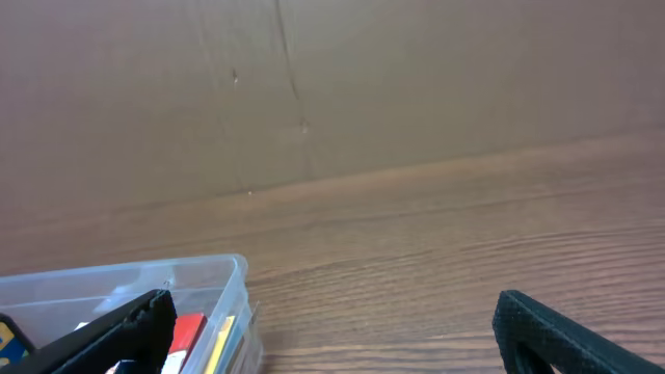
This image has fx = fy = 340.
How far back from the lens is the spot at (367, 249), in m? Somewhere near 0.423 m.
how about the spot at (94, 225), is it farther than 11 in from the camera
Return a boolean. true
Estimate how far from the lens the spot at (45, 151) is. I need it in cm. I'd say 67.6 cm.
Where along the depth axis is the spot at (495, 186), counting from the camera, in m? Close to 0.497 m.
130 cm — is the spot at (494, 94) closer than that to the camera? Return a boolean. true
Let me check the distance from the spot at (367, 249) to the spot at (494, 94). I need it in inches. About 14.4 in, straight-line.
